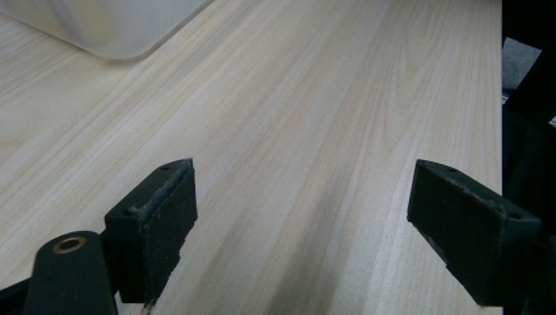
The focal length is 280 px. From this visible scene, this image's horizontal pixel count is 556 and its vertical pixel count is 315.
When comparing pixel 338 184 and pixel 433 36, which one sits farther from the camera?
pixel 433 36

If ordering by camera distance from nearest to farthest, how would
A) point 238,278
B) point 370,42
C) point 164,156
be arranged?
point 238,278 < point 164,156 < point 370,42

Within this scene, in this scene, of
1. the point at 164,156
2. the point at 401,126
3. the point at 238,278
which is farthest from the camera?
the point at 401,126

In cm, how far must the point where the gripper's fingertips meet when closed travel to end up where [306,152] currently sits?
4.7

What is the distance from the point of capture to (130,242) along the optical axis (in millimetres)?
64

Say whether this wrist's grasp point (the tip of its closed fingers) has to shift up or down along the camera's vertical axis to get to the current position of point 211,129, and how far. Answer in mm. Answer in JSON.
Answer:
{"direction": "up", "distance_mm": 22}

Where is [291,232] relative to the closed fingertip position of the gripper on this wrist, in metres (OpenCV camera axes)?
(-0.004, 0.029, 0.021)

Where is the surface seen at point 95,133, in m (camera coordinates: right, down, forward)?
(-0.094, -0.012, 0.146)

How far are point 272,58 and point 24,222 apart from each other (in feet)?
0.528

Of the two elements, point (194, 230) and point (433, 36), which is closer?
point (194, 230)

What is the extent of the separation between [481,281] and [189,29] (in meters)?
0.211

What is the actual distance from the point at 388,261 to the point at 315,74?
0.125m

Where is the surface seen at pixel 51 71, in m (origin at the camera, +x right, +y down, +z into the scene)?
(-0.130, -0.049, 0.163)

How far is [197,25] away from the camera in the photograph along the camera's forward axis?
20.4cm

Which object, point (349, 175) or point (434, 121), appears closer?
point (349, 175)

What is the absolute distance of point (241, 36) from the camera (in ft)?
0.672

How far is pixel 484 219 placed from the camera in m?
0.066

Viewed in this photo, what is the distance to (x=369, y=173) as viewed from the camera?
157 millimetres

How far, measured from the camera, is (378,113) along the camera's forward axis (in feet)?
0.600

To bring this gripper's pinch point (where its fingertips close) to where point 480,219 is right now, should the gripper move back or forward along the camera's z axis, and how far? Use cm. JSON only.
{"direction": "back", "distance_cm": 4.5}

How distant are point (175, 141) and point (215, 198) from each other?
0.040 metres

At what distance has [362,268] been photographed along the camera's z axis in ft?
0.422

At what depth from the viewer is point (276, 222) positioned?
0.135 meters

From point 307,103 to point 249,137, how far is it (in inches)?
1.81

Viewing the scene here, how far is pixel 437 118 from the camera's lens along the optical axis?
188 millimetres

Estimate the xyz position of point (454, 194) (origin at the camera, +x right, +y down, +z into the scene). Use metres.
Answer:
(0.047, 0.010, 0.075)

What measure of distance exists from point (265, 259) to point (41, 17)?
0.590ft
